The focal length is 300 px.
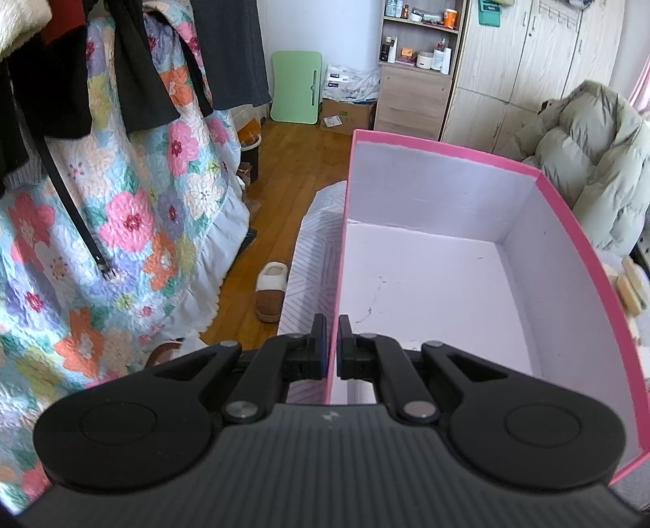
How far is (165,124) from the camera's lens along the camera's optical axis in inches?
25.47

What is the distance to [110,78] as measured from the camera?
0.470m

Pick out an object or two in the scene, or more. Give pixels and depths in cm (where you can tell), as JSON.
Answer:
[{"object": "floral quilt", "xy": [102, 227], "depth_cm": 53.1}, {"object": "slipper", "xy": [271, 289], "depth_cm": 107.2}, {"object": "puffy coat", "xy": [588, 162]}, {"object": "pink box", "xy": [568, 227], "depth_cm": 20.5}]

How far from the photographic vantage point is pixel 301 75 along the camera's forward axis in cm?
197.0

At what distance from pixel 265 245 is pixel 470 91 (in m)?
1.510

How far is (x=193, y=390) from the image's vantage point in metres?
0.063

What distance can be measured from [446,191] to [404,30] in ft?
6.113

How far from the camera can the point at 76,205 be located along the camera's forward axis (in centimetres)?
45.6

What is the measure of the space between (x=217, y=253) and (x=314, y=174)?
87.6cm

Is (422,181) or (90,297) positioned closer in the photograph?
(422,181)

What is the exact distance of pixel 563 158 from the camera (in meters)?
0.746

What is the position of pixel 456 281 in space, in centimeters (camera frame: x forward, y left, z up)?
(28.4, -13.0, -3.0)

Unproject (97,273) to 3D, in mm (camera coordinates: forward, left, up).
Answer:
(547, 522, -49)

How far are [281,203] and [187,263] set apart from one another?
72.1 cm

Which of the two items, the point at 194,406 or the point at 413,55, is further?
the point at 413,55

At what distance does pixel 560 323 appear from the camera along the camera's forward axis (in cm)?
20.0

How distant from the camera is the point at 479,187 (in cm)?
27.6

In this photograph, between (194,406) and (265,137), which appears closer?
(194,406)
